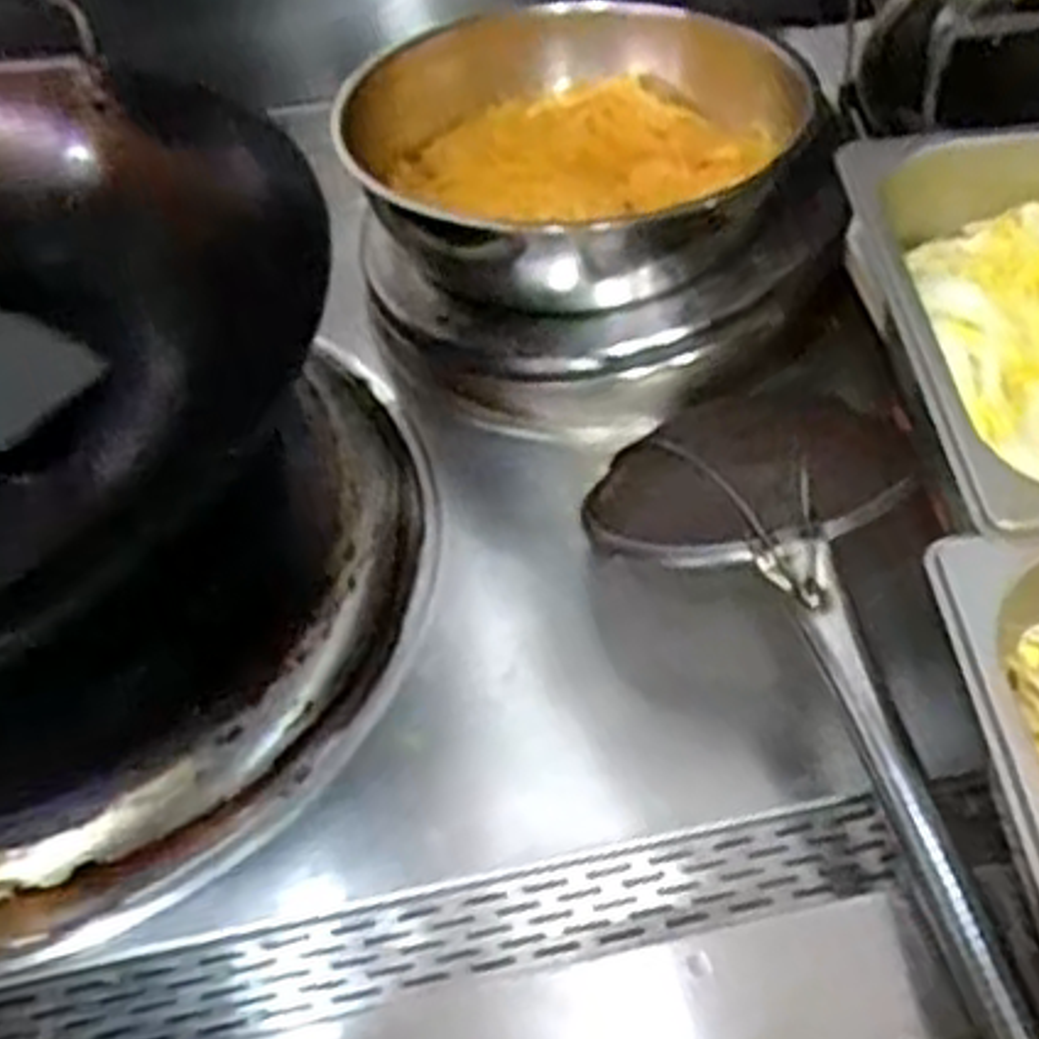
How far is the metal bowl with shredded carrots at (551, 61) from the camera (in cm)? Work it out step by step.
Endpoints: (333, 128), (827, 128)
True size ≈ 29.6 cm
Size in pixels = 827 - 333 = 494 px
Focal length ≈ 1390 px
Distance = focal length * true size / size in pixels = 1390 * 29.6 / 494 = 83.3 cm
